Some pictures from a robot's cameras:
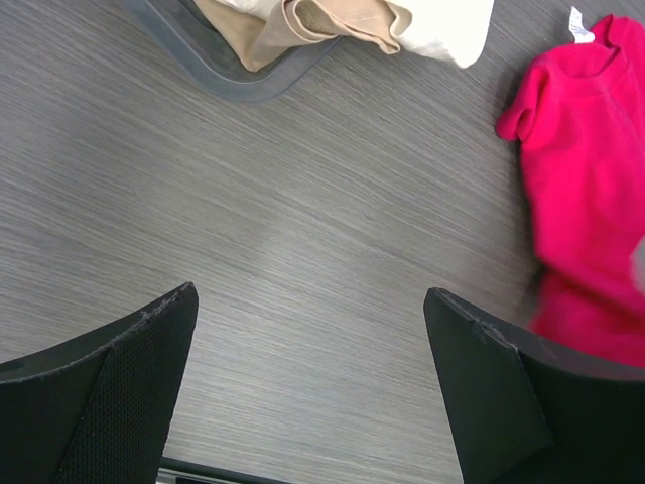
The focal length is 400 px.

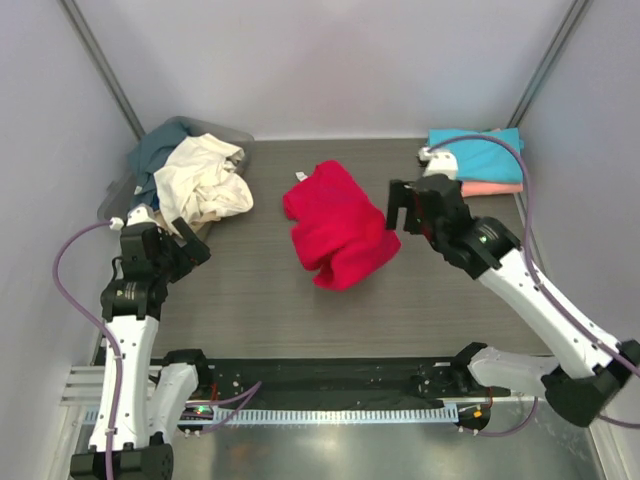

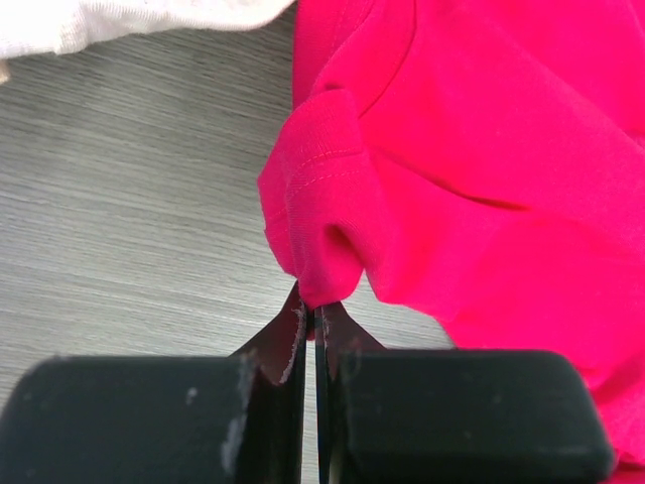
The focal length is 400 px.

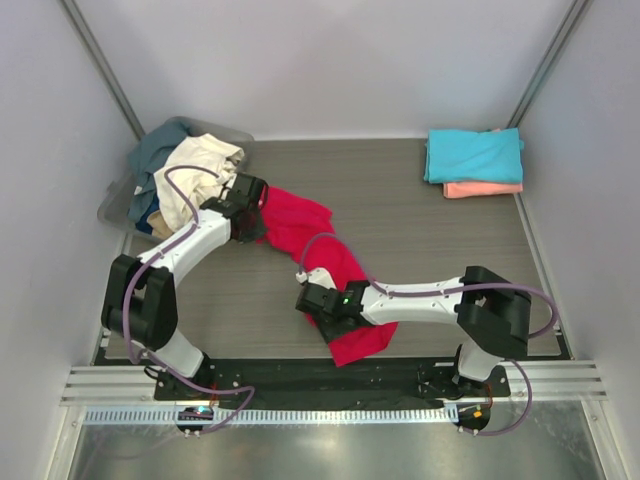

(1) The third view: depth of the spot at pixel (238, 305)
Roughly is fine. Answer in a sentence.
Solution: The range from the camera to the spot at pixel (238, 305) is 23 cm.
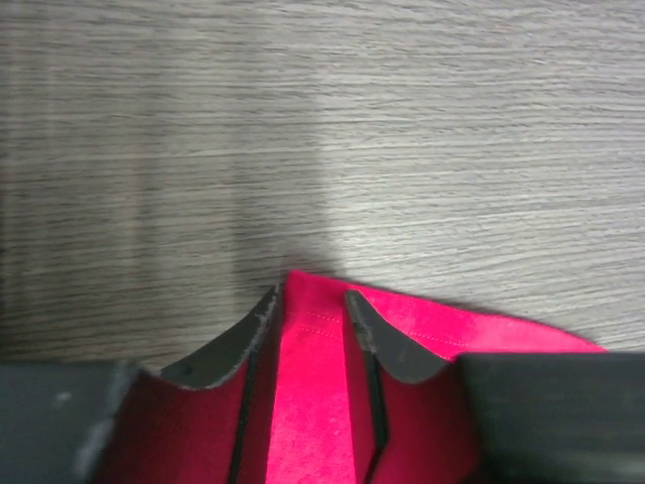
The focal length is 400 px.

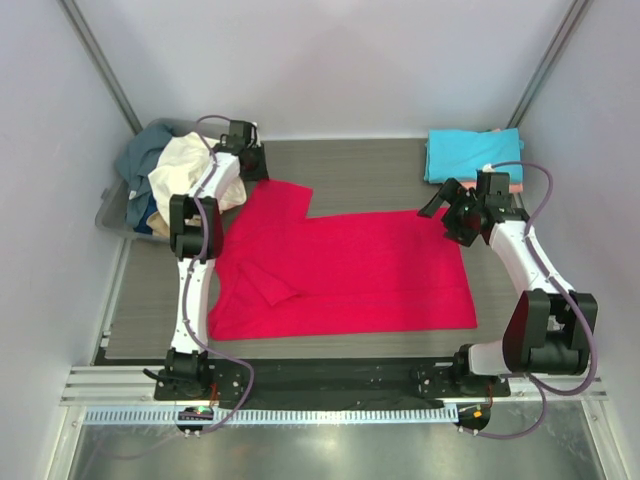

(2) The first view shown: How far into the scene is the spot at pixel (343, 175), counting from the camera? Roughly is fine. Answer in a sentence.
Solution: The photo places the spot at pixel (343, 175) at a depth of 35 cm.
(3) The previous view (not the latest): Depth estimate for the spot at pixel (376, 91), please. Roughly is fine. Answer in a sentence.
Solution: The depth at the spot at pixel (376, 91) is 14 cm.
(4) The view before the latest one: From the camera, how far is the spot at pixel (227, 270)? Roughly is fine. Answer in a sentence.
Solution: The estimated depth of the spot at pixel (227, 270) from the camera is 15 cm.
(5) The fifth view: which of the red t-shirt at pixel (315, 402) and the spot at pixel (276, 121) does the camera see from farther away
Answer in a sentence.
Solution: Between the red t-shirt at pixel (315, 402) and the spot at pixel (276, 121), the greater distance from the camera belongs to the red t-shirt at pixel (315, 402).
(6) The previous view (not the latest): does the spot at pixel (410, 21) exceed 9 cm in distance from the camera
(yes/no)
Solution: Yes.
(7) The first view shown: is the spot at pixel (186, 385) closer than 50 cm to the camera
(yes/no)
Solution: Yes.
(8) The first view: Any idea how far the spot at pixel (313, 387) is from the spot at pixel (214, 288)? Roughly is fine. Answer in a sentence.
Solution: The real-world distance between the spot at pixel (313, 387) and the spot at pixel (214, 288) is approximately 13 cm.
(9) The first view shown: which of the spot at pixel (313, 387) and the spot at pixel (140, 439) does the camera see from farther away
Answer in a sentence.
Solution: Comparing the spot at pixel (313, 387) with the spot at pixel (140, 439), the object at greater depth is the spot at pixel (313, 387).
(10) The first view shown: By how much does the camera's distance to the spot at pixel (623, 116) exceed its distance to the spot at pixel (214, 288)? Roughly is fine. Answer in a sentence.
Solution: The depth gap between the spot at pixel (214, 288) and the farther spot at pixel (623, 116) is 9 cm.
